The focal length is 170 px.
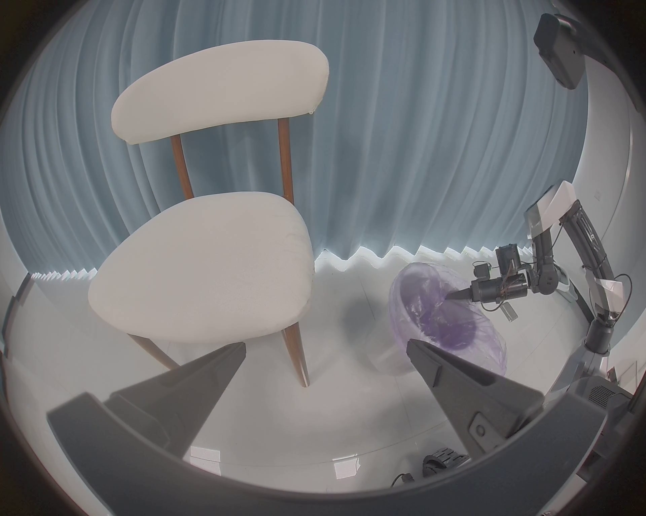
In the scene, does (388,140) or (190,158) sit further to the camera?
(388,140)

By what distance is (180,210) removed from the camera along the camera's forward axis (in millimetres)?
345

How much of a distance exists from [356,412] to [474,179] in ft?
3.579

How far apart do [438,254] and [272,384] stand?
1163 millimetres

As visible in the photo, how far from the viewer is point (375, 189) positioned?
2.419ft

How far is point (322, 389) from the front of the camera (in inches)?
19.43

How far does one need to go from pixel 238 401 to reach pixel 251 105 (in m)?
0.853

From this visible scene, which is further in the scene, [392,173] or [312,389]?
[392,173]

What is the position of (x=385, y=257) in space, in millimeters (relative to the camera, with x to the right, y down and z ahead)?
(371, -7, 1017)

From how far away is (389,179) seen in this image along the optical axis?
28.75 inches

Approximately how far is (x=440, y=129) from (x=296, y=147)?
0.581 metres

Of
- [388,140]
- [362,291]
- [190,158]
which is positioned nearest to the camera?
[190,158]

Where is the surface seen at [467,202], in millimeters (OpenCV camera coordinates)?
(768, -302, 741)

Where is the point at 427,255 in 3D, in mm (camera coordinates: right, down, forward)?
(667, -20, 1018)

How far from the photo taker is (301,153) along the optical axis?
58.9cm

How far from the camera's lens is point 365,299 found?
785mm

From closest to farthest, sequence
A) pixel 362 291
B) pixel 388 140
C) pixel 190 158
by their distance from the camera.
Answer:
1. pixel 190 158
2. pixel 388 140
3. pixel 362 291

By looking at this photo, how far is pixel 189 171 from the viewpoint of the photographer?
0.424 m

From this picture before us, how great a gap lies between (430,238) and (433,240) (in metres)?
0.117

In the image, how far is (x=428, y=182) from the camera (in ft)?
2.363

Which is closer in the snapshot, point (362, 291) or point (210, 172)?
point (210, 172)

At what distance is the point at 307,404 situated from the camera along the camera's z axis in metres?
0.455

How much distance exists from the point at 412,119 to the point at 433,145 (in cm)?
15.6
